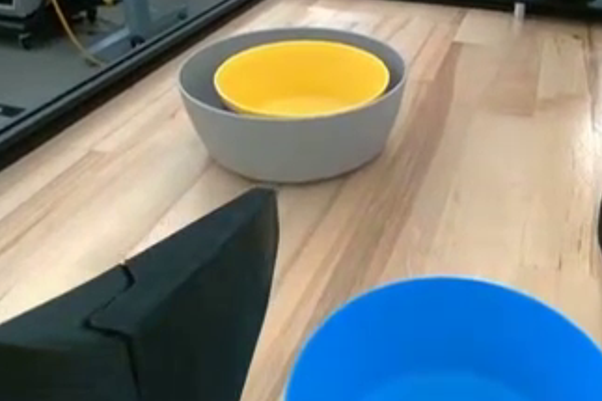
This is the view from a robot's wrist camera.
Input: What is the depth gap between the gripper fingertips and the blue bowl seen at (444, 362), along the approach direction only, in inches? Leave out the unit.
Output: 4.5
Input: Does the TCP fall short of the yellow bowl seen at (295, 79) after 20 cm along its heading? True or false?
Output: True.
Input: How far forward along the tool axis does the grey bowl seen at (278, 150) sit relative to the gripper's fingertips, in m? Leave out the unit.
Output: 0.244
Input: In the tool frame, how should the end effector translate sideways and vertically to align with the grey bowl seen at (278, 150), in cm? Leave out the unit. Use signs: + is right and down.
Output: (-7.9, 9.1)
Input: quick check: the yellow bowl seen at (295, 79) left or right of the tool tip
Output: left
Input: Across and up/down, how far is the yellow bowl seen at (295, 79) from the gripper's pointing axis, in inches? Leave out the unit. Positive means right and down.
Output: (-3.3, 3.1)
